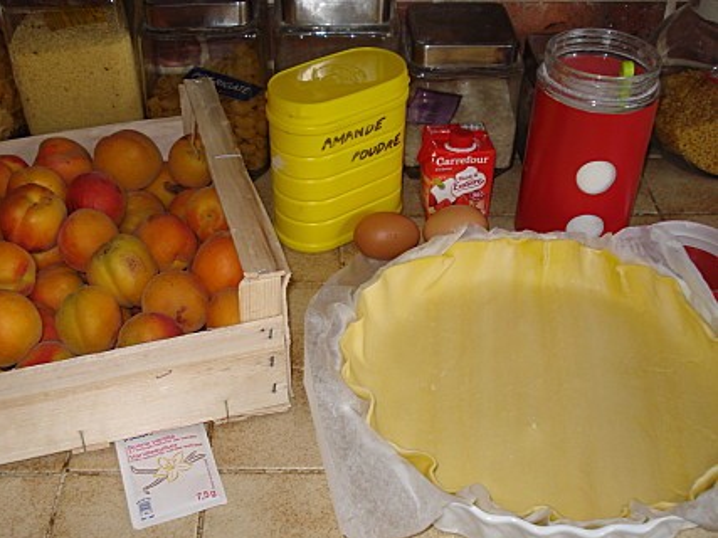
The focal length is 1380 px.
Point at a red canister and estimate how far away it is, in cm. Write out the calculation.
Location: (589, 131)
Opposite edges: (565, 229), (612, 31)
Size in the image = sqrt((612 - 565)**2 + (229 - 31)**2) = 204 px
True size ~ 16.0 cm
Distance from the camera = focal length * true size / size in the image = 1380 * 16.0 / 204 = 108.2 cm
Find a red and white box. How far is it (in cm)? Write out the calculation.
Location: (456, 167)
Opposite edges: (454, 204), (456, 123)
Size in the image = sqrt((456 - 454)**2 + (204 - 123)**2) = 81 px
True size ~ 6.5 cm
Distance from the camera = focal length * true size / size in the image = 1380 * 6.5 / 81 = 110.7 cm
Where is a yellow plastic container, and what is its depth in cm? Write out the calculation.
Location: (337, 143)
Opposite edges: (308, 251), (360, 47)
Size in the image = sqrt((360 - 308)**2 + (251 - 47)**2) = 211 px
True size ~ 16.8 cm
Distance from the camera = focal length * true size / size in the image = 1380 * 16.8 / 211 = 109.9 cm
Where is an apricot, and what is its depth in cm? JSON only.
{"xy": [2, 327], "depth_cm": 95.4}
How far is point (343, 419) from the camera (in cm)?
92.5
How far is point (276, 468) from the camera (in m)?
0.97
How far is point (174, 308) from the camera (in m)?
0.97
